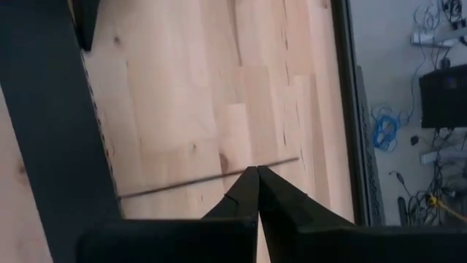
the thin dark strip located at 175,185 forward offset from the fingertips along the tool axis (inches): 4.1
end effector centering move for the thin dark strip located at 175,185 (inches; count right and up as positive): -2.7, -3.0
